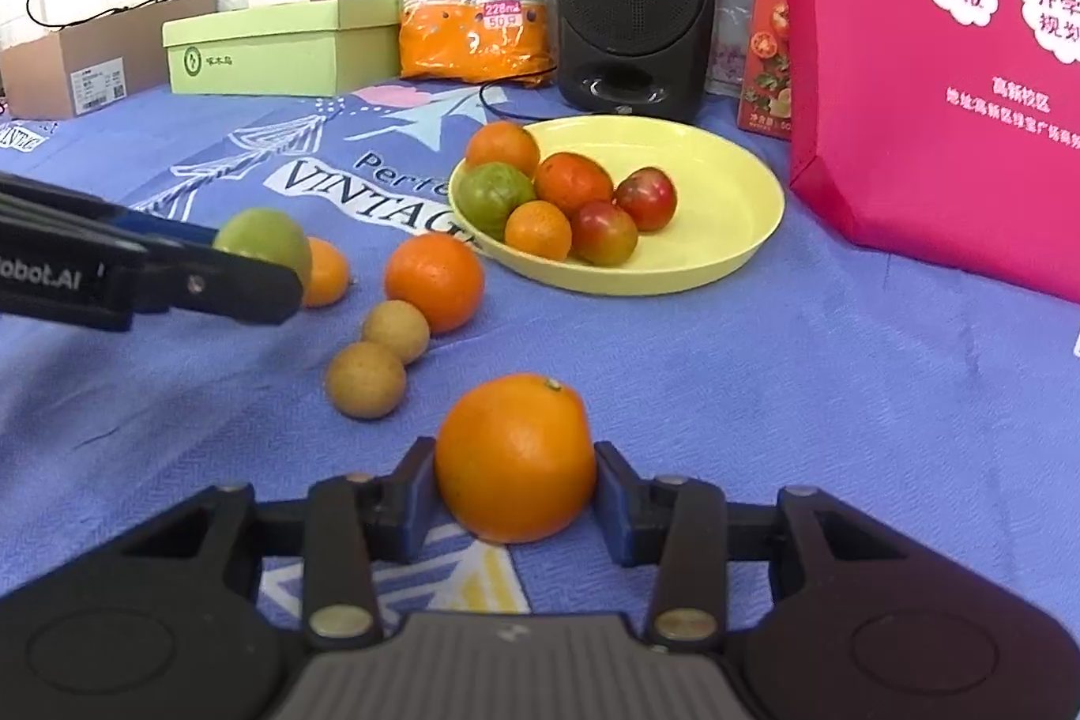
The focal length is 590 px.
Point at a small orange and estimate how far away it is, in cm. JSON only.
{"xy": [433, 271], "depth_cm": 22.0}
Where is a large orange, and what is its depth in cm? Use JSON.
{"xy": [516, 471], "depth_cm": 11.7}
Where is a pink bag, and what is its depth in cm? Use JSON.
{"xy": [972, 125], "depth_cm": 25.2}
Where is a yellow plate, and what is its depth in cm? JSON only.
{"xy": [731, 203], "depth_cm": 32.2}
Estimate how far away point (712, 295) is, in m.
0.254
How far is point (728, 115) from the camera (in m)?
0.431
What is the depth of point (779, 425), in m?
0.190
